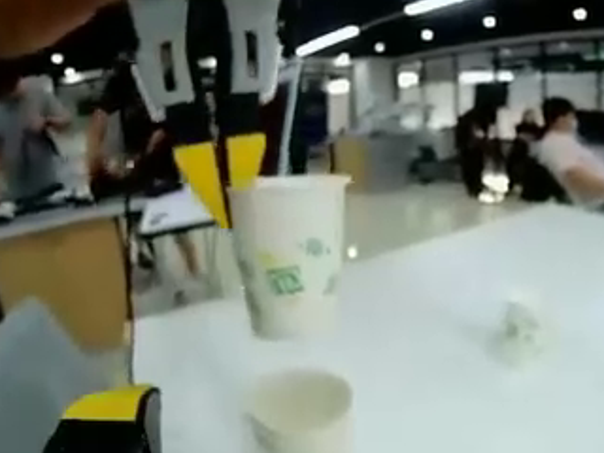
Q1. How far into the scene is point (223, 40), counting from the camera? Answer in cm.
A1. approximately 18.8 centimetres

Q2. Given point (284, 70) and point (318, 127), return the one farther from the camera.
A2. point (318, 127)

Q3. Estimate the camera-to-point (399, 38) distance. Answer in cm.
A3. approximately 534.0 centimetres

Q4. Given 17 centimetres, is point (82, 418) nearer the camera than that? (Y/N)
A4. Y

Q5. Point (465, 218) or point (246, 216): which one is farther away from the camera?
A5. point (465, 218)

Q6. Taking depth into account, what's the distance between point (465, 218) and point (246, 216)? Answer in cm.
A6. approximately 411.6 centimetres

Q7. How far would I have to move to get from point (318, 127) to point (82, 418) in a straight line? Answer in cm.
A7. approximately 583.1 centimetres

